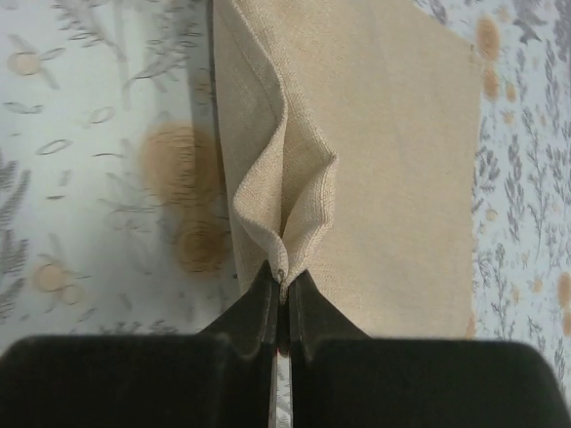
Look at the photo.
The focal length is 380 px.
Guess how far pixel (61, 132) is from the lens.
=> 16.4 cm.
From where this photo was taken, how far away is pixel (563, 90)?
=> 43.7 cm.
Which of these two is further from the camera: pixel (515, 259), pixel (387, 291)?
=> Pixel (515, 259).
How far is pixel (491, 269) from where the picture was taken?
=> 34.7 cm.
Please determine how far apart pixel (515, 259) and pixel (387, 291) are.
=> 19.1 cm.
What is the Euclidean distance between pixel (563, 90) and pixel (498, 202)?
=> 19.8 cm.
